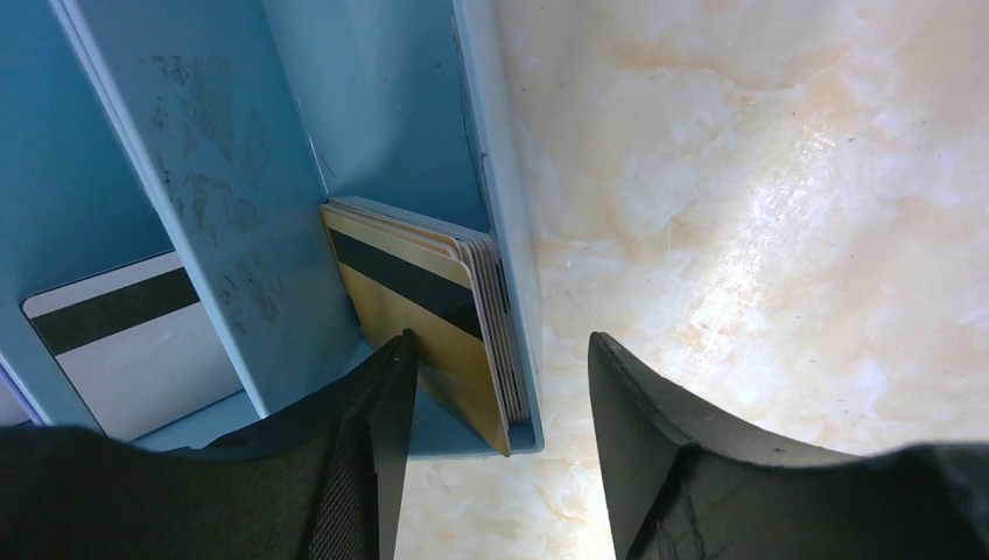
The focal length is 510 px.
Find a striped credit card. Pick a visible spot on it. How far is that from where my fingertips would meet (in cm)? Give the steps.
Where the fingertips would meet: at (502, 345), depth ≈ 14.9 cm
Striped credit card: at (121, 323), depth ≈ 15.3 cm
Ahead = object depth - fingertip depth = 15.3 - 14.9 = 0.4 cm
Right of the fingertips ≈ -11.7 cm
Down from the fingertips ≈ -0.6 cm
Straight-line distance = √(ahead² + right² + down²) = √(0.4² + (-11.7)² + (-0.6)²) = 11.7 cm
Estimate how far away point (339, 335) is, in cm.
16.8
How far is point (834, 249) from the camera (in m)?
0.167
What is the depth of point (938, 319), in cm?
17.3
